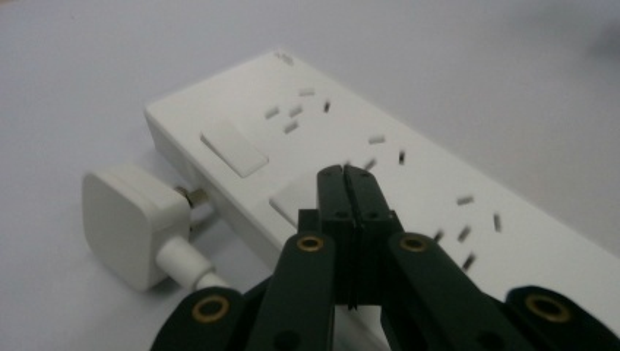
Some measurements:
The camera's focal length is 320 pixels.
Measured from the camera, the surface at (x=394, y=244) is 7.1 cm away.
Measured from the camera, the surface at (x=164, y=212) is 9.8 cm away.
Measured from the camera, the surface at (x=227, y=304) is 5.7 cm away.
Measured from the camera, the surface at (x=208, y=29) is 23.2 cm away.
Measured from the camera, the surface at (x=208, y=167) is 12.2 cm away.
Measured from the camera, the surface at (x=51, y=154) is 14.9 cm away.
